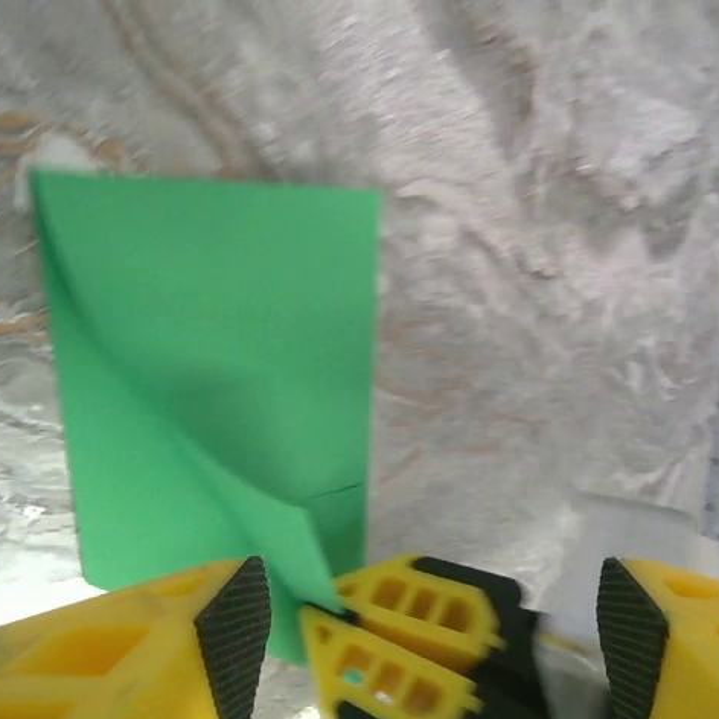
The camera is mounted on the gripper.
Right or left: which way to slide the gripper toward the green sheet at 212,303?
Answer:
left
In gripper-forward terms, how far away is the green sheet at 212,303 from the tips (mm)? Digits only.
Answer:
84
